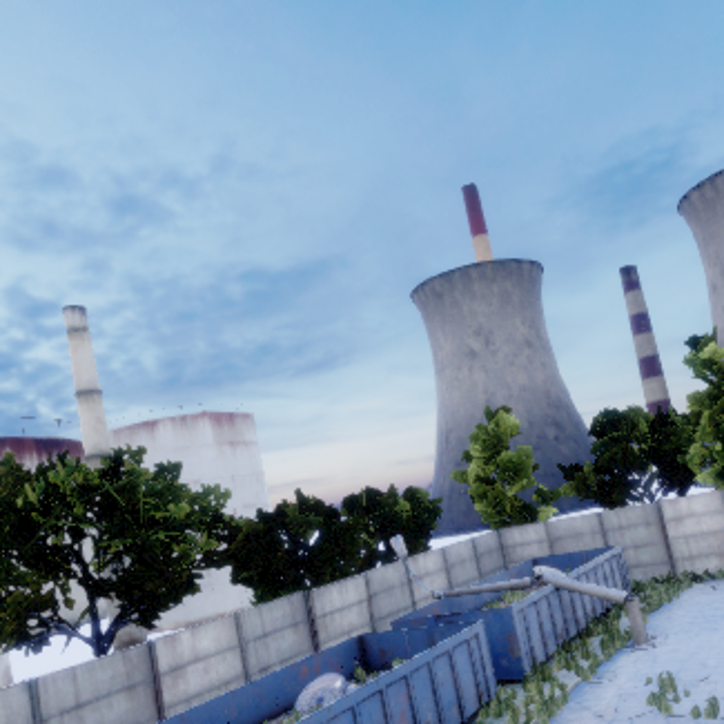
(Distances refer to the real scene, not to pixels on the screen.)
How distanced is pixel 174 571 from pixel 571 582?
42.4 ft

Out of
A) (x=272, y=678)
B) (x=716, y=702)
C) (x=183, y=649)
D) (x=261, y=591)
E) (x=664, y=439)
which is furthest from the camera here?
(x=664, y=439)

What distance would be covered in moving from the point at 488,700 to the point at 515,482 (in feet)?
64.6

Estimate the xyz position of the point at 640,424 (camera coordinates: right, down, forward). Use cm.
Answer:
(1542, 352, 3732)

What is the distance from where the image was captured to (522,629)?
2024 centimetres

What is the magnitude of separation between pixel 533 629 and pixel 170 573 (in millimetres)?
11186

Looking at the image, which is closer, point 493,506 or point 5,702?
point 5,702

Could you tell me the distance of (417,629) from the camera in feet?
65.1

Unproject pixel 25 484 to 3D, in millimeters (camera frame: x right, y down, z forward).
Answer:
(-9601, 3766, 22264)

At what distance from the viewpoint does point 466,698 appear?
17.2 m

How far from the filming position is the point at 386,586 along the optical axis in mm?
27200

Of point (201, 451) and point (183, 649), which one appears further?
point (201, 451)

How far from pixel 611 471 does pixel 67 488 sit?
25366mm

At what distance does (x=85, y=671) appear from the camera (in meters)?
17.3

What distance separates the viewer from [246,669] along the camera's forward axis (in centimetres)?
2091

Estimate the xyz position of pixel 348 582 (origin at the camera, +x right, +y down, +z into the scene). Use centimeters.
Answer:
(-39, 804, 2524)

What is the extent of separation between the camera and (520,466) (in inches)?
1475

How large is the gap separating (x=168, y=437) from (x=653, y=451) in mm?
40738

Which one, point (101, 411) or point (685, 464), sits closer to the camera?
point (685, 464)

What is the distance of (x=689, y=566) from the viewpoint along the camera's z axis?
98.1ft

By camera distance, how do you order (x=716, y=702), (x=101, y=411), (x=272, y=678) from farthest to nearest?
(x=101, y=411) → (x=272, y=678) → (x=716, y=702)

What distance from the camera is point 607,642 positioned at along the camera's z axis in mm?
20859

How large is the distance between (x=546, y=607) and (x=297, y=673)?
837 centimetres
